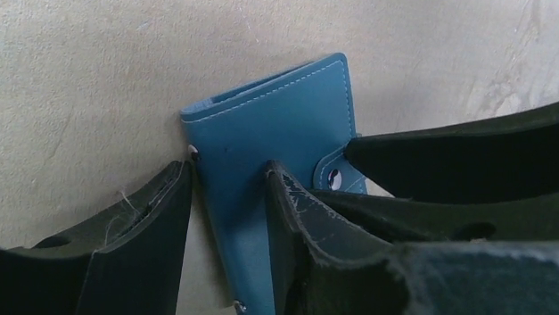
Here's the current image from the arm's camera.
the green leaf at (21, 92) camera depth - no green leaf visible
